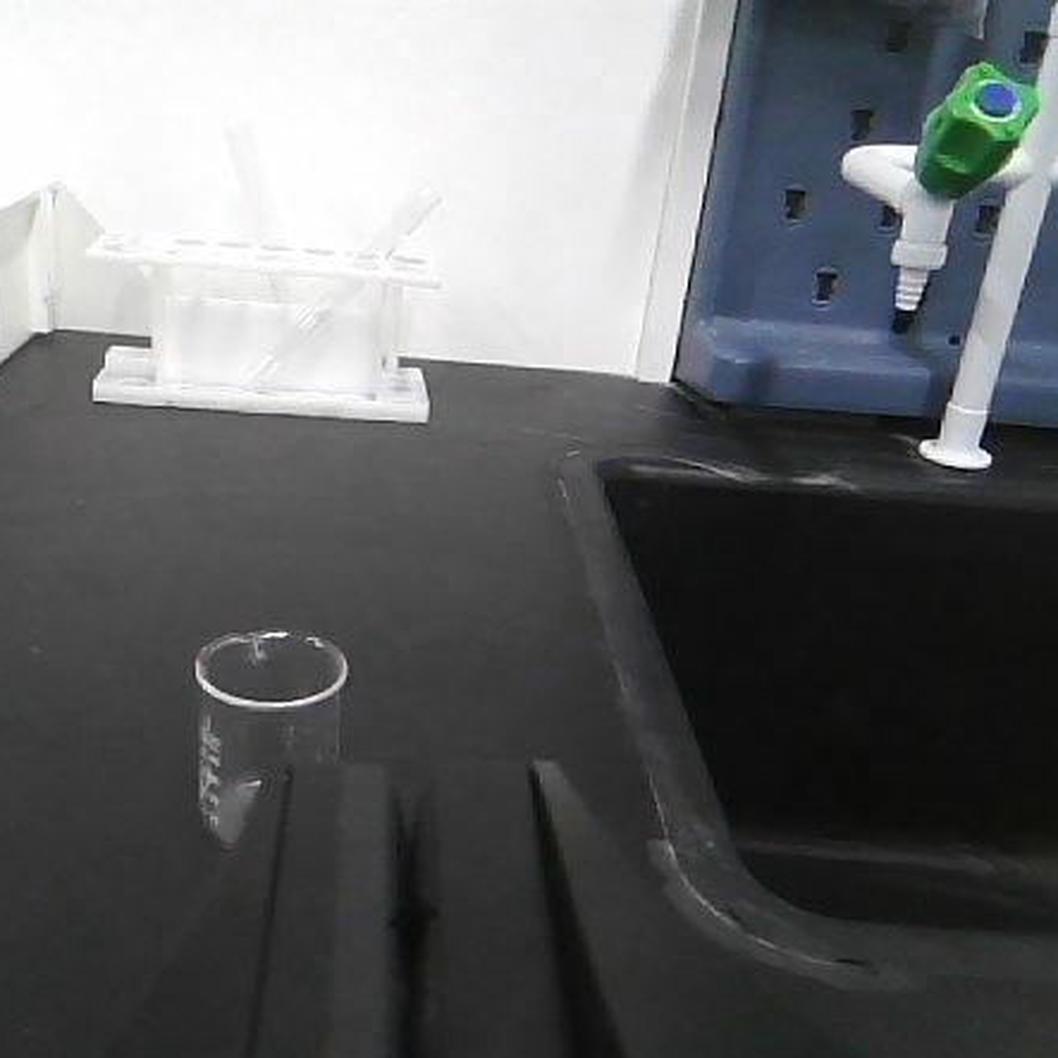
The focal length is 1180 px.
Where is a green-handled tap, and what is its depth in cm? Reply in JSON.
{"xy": [975, 130], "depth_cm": 51.3}
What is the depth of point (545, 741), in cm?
44.9
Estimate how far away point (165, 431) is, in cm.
72.6
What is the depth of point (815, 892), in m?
0.785
